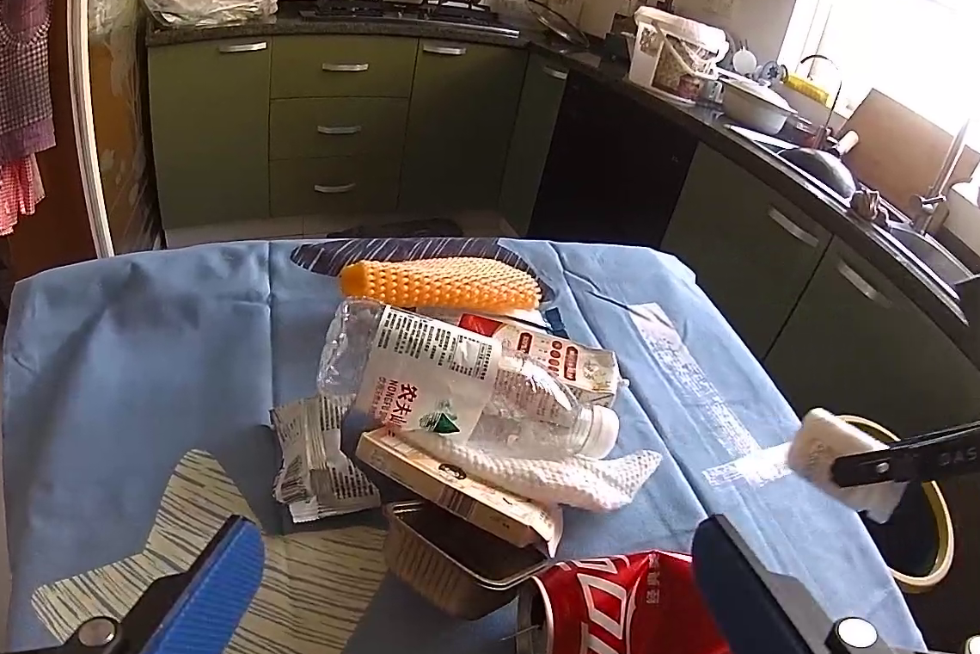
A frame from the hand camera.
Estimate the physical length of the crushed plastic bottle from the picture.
7.1 inches
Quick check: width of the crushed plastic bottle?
2.3 inches
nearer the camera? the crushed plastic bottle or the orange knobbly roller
the crushed plastic bottle
